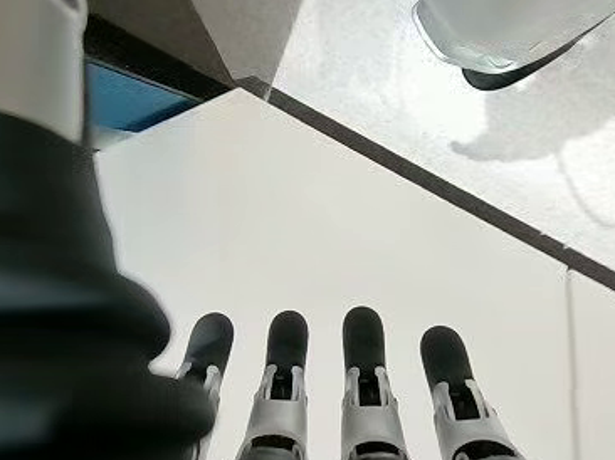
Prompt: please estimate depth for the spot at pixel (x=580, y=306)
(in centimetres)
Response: 46.4 cm.

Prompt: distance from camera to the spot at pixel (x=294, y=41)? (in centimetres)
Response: 58.6 cm.

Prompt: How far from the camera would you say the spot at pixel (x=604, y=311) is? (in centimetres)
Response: 47.3 cm.

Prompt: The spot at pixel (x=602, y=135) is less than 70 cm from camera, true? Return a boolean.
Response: True

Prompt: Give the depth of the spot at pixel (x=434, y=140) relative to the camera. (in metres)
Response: 0.585 m.

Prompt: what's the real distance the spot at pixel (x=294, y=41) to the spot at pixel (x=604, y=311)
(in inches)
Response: 16.2 in.

